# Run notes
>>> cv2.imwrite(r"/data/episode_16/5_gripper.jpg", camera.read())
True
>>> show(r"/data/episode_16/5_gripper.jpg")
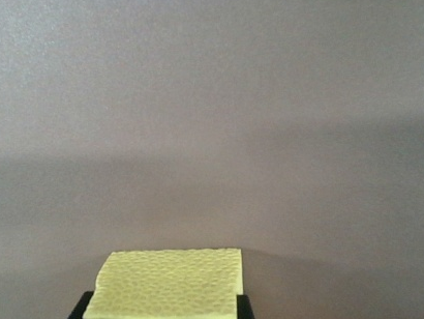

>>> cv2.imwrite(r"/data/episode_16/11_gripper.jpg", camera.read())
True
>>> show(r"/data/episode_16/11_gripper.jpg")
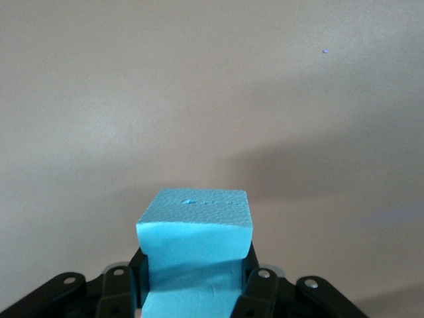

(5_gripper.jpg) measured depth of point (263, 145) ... 17.1 centimetres
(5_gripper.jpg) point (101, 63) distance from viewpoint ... 16.6 centimetres
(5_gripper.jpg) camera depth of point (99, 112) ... 16.9 centimetres
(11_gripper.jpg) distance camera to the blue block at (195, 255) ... 13.0 centimetres
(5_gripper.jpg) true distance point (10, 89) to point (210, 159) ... 9.1 centimetres
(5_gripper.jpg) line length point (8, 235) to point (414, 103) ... 18.7 centimetres
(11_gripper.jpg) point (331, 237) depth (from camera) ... 31.4 centimetres
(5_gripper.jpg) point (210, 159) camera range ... 17.2 centimetres
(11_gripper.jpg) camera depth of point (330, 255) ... 31.9 centimetres
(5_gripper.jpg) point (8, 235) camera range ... 18.1 centimetres
